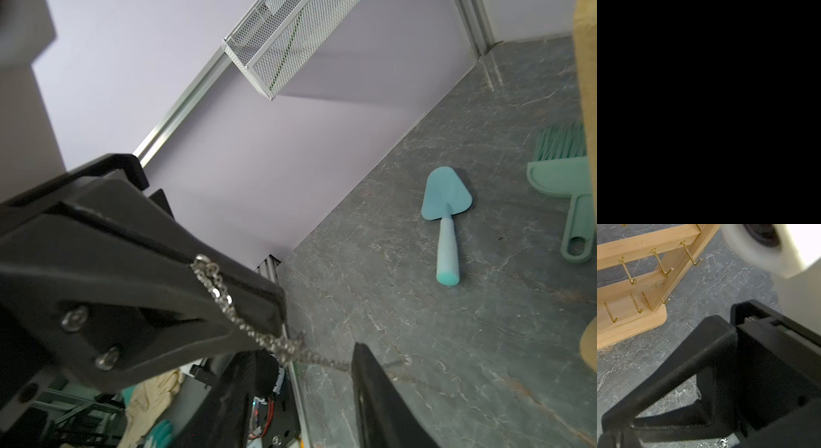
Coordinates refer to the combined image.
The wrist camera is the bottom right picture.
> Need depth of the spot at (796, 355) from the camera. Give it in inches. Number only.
4.8
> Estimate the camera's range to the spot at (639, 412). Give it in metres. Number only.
0.135
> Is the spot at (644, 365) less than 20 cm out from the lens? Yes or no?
no
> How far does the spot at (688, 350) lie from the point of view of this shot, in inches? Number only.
5.3
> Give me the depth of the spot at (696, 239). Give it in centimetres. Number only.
31.4
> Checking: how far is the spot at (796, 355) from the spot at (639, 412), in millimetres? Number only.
72
